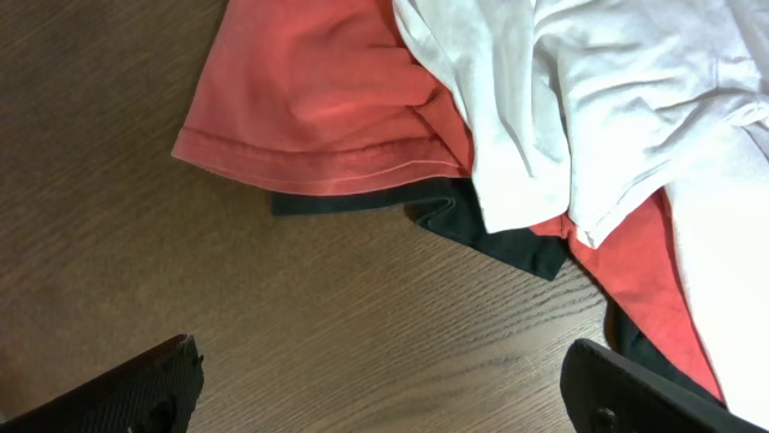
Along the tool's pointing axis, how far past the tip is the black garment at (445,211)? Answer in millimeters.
107 mm forward.

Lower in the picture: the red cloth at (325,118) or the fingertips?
In the picture, the fingertips appear lower than the red cloth at (325,118).

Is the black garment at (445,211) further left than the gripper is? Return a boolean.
False

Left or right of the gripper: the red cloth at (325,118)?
I'd say left.

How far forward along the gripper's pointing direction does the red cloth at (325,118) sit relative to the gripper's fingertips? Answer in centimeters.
12.6 cm more.

